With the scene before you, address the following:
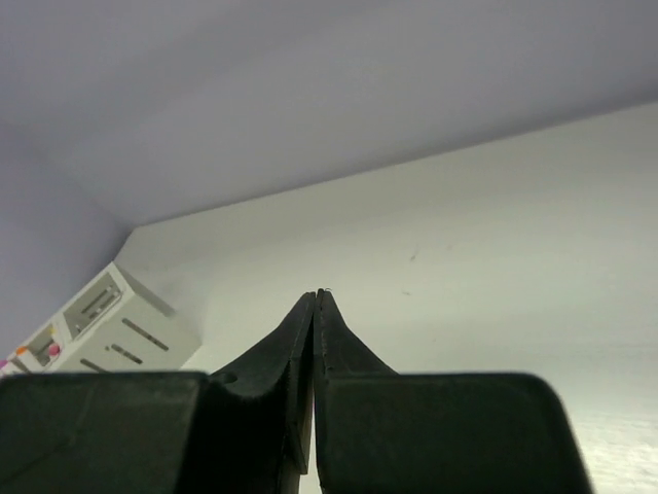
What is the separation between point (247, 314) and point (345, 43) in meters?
0.38

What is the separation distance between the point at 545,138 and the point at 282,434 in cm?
58.7

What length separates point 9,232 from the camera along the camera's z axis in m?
0.69

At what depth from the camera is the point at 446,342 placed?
399 millimetres

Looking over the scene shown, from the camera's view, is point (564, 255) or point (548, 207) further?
point (548, 207)

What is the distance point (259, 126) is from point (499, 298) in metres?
0.44

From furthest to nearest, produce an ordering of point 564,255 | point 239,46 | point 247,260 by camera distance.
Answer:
point 247,260 → point 239,46 → point 564,255

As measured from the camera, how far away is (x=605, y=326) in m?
0.34

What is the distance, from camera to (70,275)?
76.6 cm

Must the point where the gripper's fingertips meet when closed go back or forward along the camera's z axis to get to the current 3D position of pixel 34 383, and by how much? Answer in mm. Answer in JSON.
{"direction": "back", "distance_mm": 116}

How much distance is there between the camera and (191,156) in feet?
2.32

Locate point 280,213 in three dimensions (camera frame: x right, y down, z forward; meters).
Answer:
(-0.085, -0.061, 0.681)

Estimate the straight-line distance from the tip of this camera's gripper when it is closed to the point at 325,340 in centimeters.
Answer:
5.1

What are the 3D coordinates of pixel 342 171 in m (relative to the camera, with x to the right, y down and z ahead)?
(0.020, -0.130, 0.675)

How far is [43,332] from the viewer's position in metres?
0.51

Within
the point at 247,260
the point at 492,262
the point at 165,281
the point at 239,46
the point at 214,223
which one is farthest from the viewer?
the point at 214,223

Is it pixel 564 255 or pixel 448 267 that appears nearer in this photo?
pixel 564 255

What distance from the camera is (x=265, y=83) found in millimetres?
584

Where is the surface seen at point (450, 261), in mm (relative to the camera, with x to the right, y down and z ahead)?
(136, 14, 461)

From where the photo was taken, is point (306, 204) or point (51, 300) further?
point (51, 300)

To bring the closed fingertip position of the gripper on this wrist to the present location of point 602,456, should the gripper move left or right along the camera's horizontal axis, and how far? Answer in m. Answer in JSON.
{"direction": "right", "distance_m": 0.200}

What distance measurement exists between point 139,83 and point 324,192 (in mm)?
329

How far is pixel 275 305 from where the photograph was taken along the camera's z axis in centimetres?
53.9

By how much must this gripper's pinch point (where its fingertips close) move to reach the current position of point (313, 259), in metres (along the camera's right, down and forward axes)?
(-0.020, -0.005, 0.417)

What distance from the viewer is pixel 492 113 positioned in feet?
1.82

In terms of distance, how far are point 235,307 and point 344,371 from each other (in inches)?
20.29

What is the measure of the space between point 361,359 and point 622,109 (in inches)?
23.48
